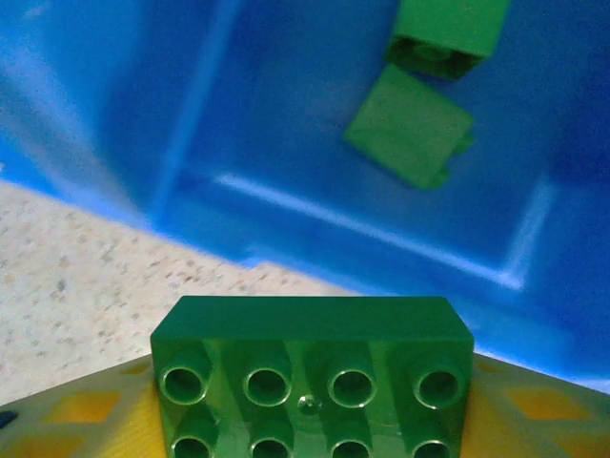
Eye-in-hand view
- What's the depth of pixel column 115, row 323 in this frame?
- About 6.9 inches
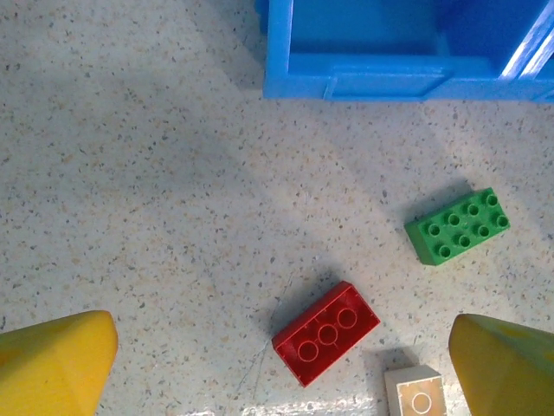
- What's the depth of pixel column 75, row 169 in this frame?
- About 8.9 inches
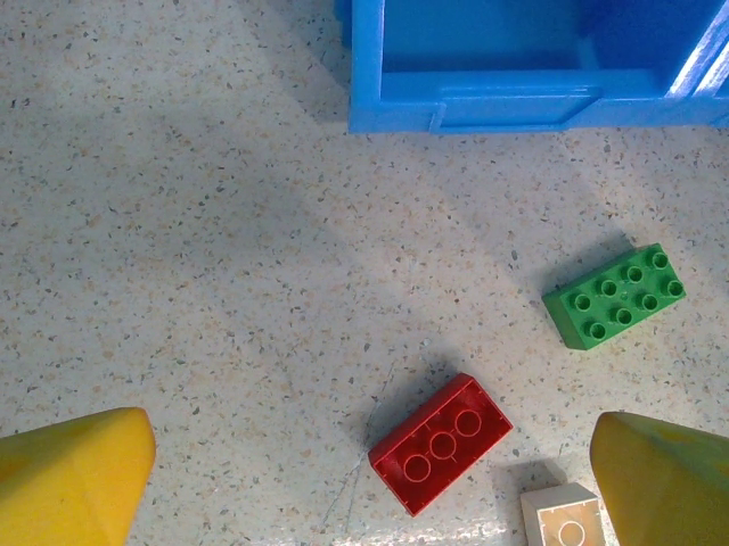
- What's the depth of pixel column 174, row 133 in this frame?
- About 9.2 inches
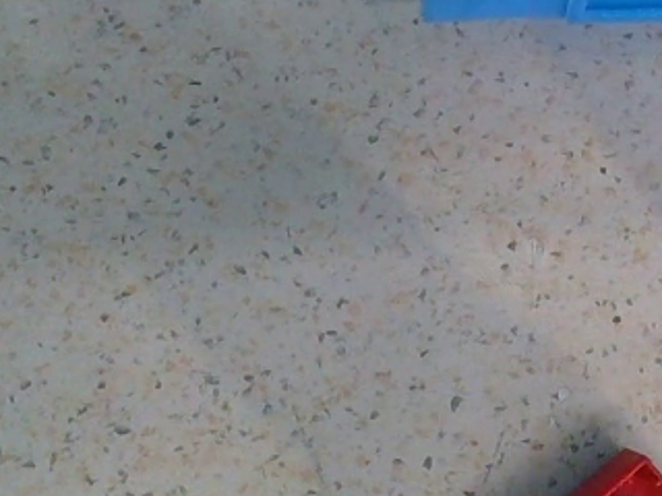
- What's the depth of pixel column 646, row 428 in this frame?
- About 8.9 inches
